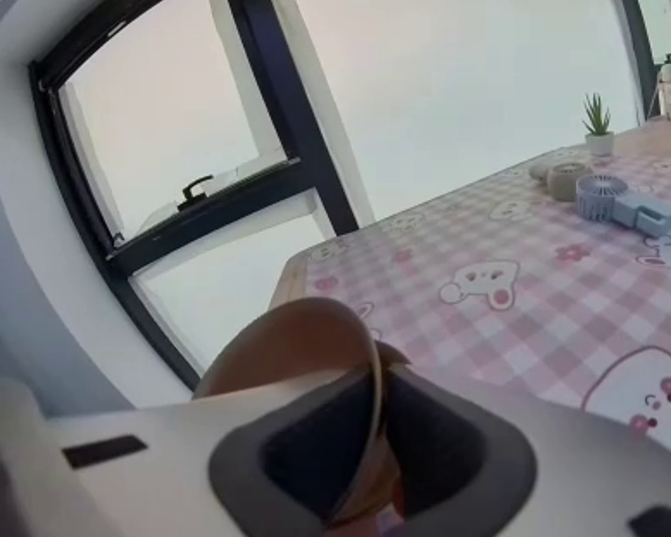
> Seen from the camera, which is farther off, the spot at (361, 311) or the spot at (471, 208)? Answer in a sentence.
That would be the spot at (471, 208).
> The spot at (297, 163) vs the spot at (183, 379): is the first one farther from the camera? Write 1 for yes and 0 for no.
0
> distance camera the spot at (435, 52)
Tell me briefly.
About 654 mm from the camera.
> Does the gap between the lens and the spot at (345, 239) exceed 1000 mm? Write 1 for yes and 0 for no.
0
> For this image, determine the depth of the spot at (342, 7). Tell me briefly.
Roughly 602 mm from the viewpoint.
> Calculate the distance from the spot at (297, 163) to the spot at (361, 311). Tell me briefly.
Close to 611 mm.
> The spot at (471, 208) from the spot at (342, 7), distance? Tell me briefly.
Around 787 mm.
